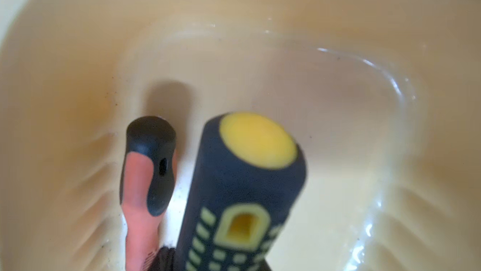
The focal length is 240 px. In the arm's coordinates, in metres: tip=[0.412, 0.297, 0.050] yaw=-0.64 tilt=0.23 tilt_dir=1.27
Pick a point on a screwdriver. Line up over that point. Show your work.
Screwdriver: pixel (146, 185)
Where the gripper would land: (208, 256)
Gap right in the picture ≈ -0.027 m
Gap up in the picture ≈ 0.021 m
Picture right, in the arm's axes = (cos(yaw), sin(yaw)) = (cos(-0.64), sin(-0.64)) = (0.802, -0.597)
Picture up, in the arm's axes = (-sin(yaw), cos(yaw)) = (0.597, 0.802)
Move = gap right × picture right + gap up × picture up = -0.027 × (0.802, -0.597) + 0.021 × (0.597, 0.802) = (-0.009, 0.033) m
Target = tip + move = (0.412, 0.297) + (-0.009, 0.033) = (0.403, 0.330) m
Length of the move = √((-0.009)² + 0.033²) = 0.034 m
Lined up before moving (within 0.02 m)? 0.034 ≥ 0.02, so no
